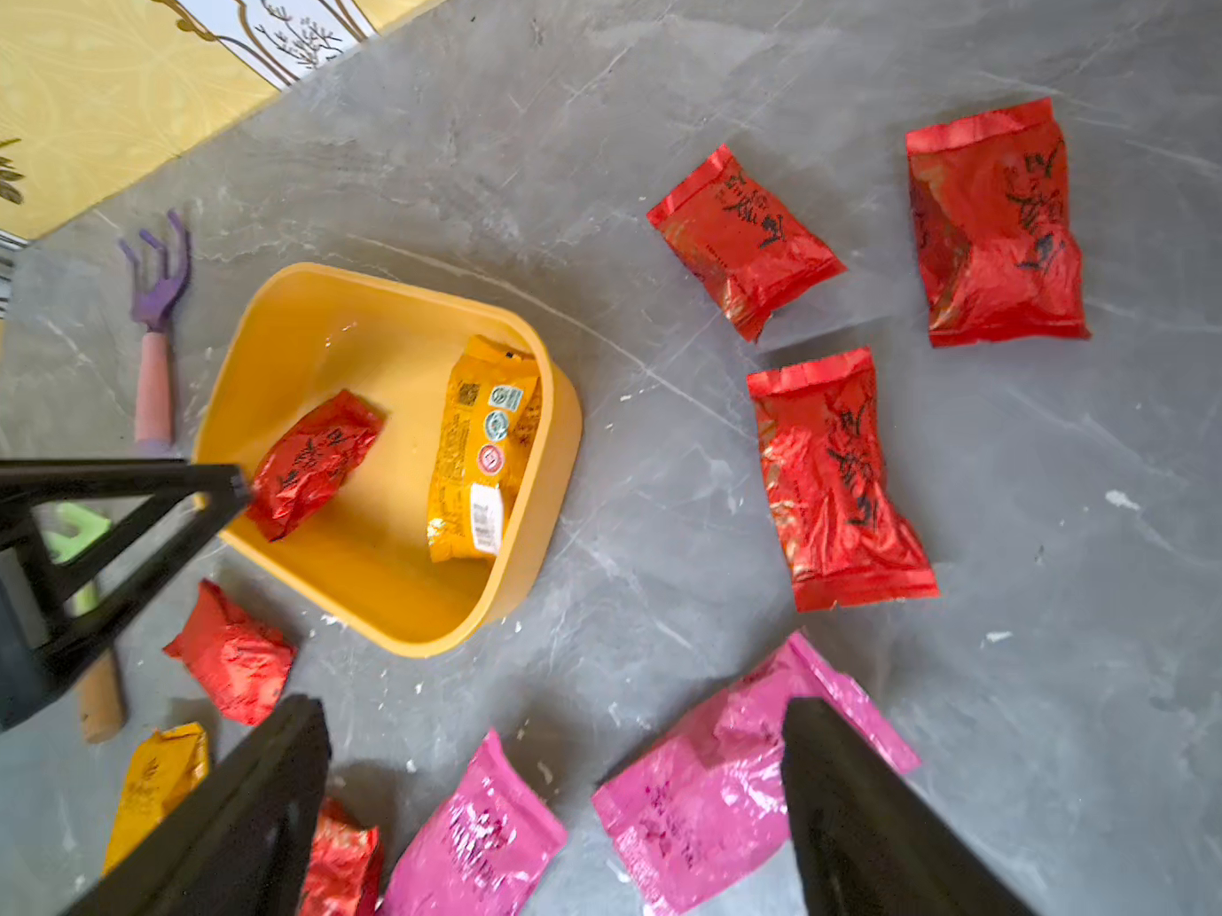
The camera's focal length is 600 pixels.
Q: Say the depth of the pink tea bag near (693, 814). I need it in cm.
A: Looks like 24.4 cm.
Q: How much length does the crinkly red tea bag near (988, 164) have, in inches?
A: It comes to about 3.7 in.
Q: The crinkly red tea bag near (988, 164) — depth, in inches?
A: I'd say 10.0 in.
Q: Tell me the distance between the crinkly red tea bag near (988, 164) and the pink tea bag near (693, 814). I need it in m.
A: About 0.282 m apart.
